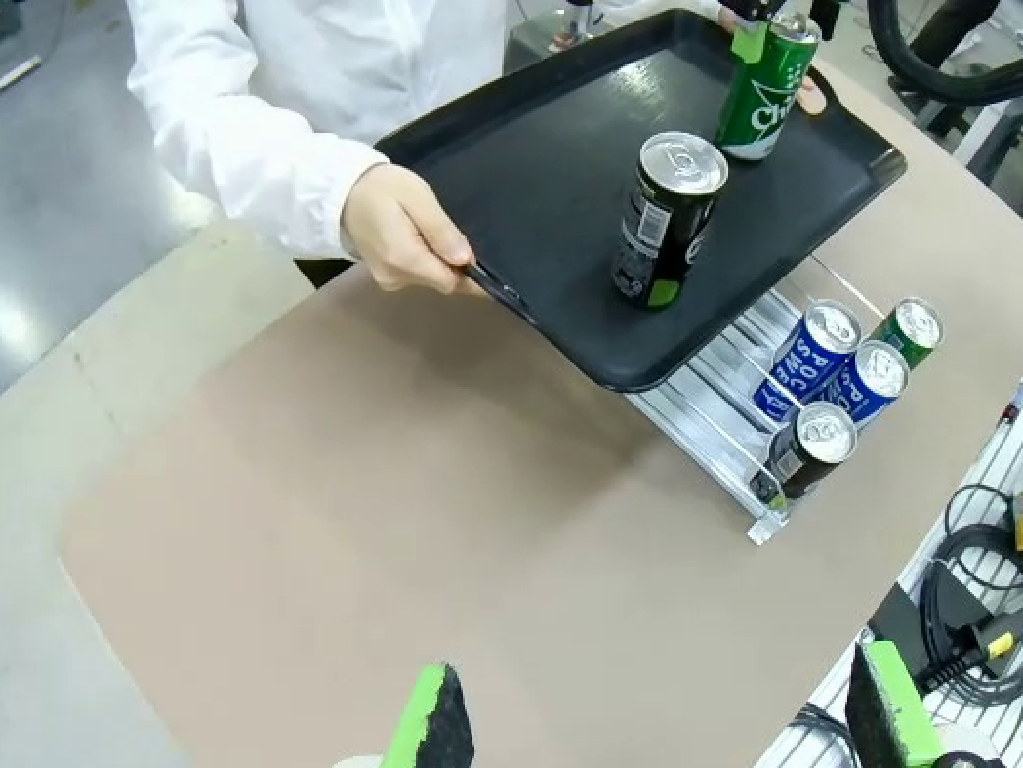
Does the Pepsi can at pixel column 826, row 335 have a width larger than 60 mm?
no

To place the tray at pixel column 528, row 159 at the rack at pixel column 701, row 407, which direction across the image would it travel, left or right?
right

To place the Pepsi can at pixel column 826, row 335 at the tray at pixel column 528, row 159, which direction across the image would it travel, left or right?
left

If the tray at pixel column 528, row 159 were picked up and set down at the green can at pixel column 766, row 86, which way would it have moved across the image: left or right?
right

Toward the Pepsi can at pixel column 826, row 335 in the image: is the green can at pixel column 766, row 86 moved up or down?
down

In the camera image, is the rack at pixel column 701, row 407 up or down from the green can at pixel column 766, row 86?
down

In this photo, would you say the rack at pixel column 701, row 407 is down or up from the tray at pixel column 528, row 159?
down

